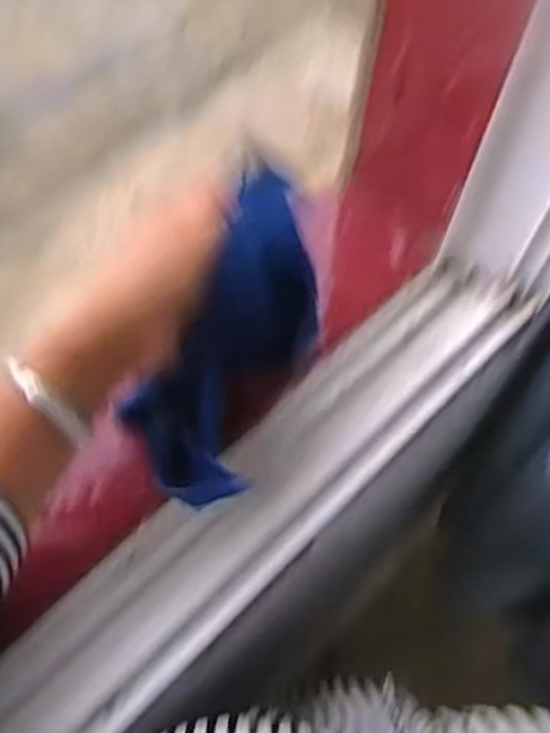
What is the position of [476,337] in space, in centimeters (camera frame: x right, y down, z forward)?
(12.8, -1.9, 50.5)

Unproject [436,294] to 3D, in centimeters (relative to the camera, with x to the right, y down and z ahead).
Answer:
(10.7, -4.9, 52.7)

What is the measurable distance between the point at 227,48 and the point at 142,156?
0.541m

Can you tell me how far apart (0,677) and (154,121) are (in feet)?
5.487

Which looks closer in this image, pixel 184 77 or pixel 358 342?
pixel 358 342

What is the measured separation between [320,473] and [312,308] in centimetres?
9.6

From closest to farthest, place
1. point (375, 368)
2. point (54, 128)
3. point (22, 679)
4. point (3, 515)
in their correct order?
point (3, 515) → point (22, 679) → point (375, 368) → point (54, 128)

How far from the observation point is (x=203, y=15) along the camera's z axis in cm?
207.8

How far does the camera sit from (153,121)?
1.878 meters

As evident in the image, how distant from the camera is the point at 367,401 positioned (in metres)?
0.481

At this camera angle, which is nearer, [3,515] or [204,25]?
[3,515]

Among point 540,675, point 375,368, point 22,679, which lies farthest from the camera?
point 540,675

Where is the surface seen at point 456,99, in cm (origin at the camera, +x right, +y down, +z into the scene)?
(10.5, -15.5, 45.4)

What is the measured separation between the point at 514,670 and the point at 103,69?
1772 millimetres

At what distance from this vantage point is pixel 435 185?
20.30 inches

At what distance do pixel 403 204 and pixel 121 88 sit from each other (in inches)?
63.77

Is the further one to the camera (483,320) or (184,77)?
(184,77)

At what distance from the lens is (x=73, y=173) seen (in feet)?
5.960

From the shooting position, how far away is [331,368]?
496 millimetres

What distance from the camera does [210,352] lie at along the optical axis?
407 millimetres

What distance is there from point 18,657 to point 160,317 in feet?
0.644

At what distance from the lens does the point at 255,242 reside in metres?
0.385

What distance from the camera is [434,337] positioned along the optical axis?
510 mm
